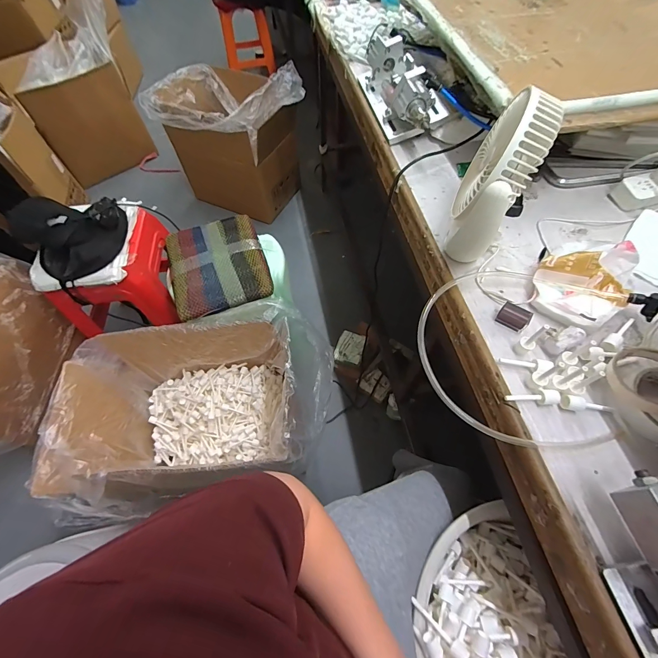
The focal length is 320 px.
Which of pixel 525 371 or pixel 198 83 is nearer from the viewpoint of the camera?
pixel 525 371

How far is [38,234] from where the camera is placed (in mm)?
876

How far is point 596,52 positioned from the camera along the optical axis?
0.61 m

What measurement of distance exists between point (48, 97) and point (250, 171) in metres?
0.98

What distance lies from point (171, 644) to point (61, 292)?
1036mm

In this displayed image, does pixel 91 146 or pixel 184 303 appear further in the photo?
pixel 91 146

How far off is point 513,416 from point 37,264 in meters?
1.14

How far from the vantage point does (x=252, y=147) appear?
1.27 metres

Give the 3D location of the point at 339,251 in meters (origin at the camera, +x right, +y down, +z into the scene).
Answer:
(0.048, -0.363, 1.501)

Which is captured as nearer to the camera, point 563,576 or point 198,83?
point 563,576

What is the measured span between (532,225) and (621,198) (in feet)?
0.62

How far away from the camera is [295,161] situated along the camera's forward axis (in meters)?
1.53

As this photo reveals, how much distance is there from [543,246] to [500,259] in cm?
8.0

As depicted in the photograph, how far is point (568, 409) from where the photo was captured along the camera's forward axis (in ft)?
1.34

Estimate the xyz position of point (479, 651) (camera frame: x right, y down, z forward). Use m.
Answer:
(0.187, 0.400, 0.399)

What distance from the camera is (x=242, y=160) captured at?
1.39 m

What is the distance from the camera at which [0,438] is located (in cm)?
85.4

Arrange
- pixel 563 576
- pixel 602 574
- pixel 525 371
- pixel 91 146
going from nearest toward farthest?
pixel 602 574, pixel 563 576, pixel 525 371, pixel 91 146

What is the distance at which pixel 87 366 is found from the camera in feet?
2.54

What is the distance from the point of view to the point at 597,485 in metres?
0.36

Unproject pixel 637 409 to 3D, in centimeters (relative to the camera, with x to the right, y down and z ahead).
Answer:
(36.6, 9.6, 38.2)

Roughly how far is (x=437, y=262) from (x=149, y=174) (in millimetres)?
2017

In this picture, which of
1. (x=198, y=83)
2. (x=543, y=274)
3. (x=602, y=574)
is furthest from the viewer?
(x=198, y=83)
